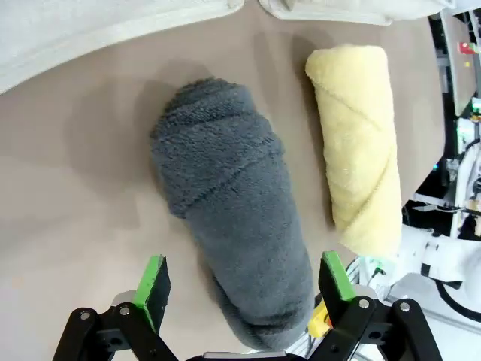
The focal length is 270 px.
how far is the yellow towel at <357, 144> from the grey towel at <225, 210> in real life They're about 15.0 centimetres apart.
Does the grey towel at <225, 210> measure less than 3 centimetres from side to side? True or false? false
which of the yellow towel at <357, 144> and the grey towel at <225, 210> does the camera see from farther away The yellow towel is further.
